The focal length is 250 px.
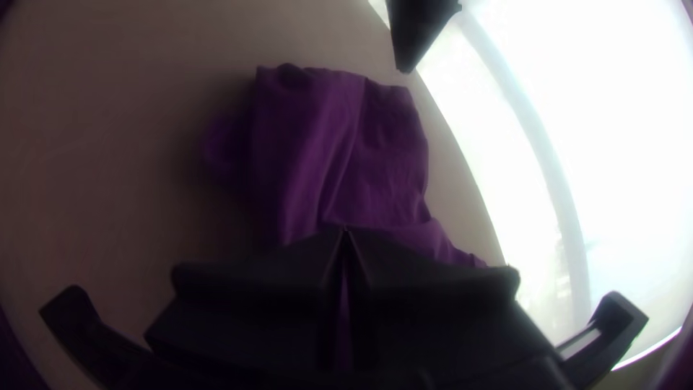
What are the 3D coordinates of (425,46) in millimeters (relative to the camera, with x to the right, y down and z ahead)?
(66, -100, 184)

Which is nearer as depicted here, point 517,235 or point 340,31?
point 340,31

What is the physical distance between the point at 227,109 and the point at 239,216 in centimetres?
8.4

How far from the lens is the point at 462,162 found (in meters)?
0.42

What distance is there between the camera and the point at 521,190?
483 mm

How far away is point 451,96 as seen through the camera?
57.4 cm

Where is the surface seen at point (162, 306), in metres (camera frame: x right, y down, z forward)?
(-0.102, 0.078, 0.091)

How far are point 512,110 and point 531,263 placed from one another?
38.7 centimetres

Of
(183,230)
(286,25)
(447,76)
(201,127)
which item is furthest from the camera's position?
(447,76)

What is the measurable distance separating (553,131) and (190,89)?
0.64m

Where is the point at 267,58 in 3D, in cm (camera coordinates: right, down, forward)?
(-8.0, -10.7, 22.4)

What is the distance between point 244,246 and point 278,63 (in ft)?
0.59

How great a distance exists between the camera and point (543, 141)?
0.44 meters

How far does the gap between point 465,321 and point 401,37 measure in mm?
205

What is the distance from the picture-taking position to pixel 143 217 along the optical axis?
0.345 feet

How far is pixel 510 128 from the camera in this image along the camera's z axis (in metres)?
0.49

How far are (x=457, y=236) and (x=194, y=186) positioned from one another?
0.31 meters

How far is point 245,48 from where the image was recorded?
0.21 metres

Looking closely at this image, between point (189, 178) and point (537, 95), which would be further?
point (537, 95)

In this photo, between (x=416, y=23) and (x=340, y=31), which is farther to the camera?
(x=340, y=31)

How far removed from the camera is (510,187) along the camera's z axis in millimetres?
500

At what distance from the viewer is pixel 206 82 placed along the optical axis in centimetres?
16.8

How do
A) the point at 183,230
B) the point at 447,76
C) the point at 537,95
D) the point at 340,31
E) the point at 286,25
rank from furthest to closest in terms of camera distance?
the point at 447,76, the point at 537,95, the point at 340,31, the point at 286,25, the point at 183,230
